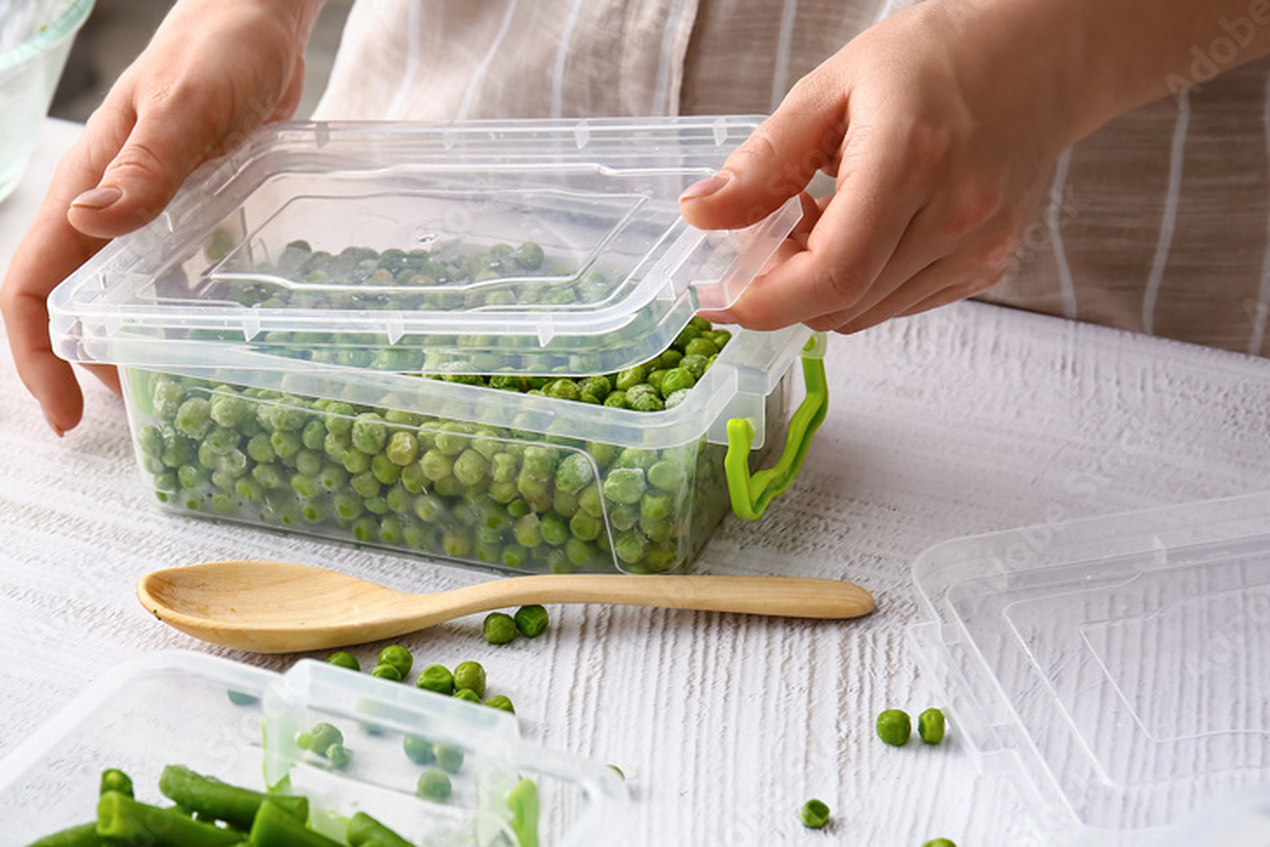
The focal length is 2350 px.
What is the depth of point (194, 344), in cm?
66.4
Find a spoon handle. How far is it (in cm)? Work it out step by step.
Location: (673, 595)
Endpoints: (432, 595), (875, 602)
Size in the image = √((875 − 432)² + (602 − 595)²) = 443 px
Actual size ≈ 12.4 cm
Distance = focal length × actual size / size in the image = 2350 × 12.4 / 443 = 65.8 cm
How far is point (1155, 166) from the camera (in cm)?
80.8
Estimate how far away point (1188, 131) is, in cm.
80.0
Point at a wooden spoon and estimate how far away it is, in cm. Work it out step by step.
Location: (394, 614)
Endpoints: (143, 603), (864, 593)
Size in the image = √((864 − 143)² + (603 − 593)²) = 721 px
Actual size ≈ 20.3 cm
Distance = focal length × actual size / size in the image = 2350 × 20.3 / 721 = 66.2 cm
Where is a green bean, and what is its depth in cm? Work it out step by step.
Location: (209, 797)
Endpoints: (157, 779), (256, 813)
Size in the image = √((256 − 157)² + (813 − 779)²) = 105 px
Actual size ≈ 2.5 cm
Distance = focal length × actual size / size in the image = 2350 × 2.5 / 105 = 56.0 cm
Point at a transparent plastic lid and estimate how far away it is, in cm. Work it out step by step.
Location: (425, 248)
Endpoints: (49, 300), (797, 216)
Size in the image = √((797 − 49)² + (300 − 216)²) = 753 px
Actual size ≈ 21.9 cm
Distance = focal length × actual size / size in the image = 2350 × 21.9 / 753 = 68.3 cm
